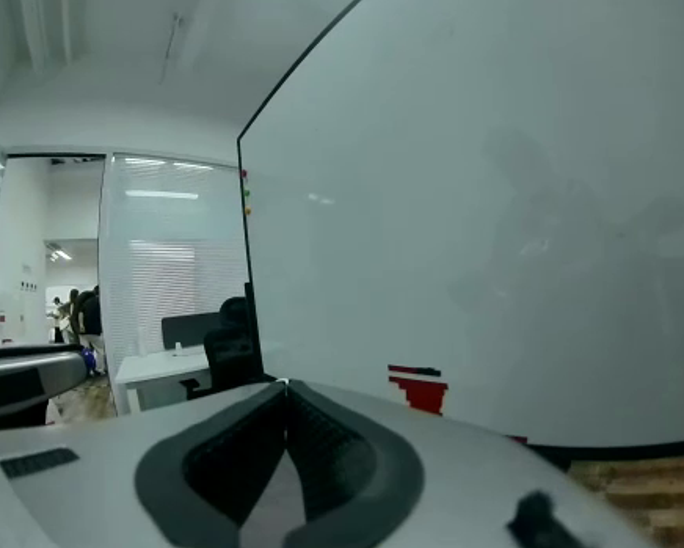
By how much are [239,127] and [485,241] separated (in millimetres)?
2646

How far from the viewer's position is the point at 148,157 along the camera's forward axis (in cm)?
141.2

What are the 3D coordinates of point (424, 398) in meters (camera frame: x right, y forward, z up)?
(0.139, 0.367, -0.199)

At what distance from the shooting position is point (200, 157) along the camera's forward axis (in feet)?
5.692

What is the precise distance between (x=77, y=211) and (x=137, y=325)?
5.516ft

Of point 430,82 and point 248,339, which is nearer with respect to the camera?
point 430,82

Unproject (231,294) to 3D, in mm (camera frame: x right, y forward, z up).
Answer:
(-939, 1870, -183)

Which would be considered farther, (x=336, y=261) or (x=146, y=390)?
(x=146, y=390)

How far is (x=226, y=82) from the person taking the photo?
2007mm

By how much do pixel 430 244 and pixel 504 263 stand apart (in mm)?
106

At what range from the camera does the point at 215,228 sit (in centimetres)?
182.7

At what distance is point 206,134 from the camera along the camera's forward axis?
181.6cm

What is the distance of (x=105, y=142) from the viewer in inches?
45.16

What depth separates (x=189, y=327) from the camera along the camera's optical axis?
5.020 feet

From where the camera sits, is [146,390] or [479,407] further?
[146,390]

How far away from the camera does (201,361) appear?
4.144 feet

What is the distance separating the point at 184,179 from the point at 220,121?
32.32 inches

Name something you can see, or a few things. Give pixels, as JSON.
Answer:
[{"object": "paper", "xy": [261, 539]}]
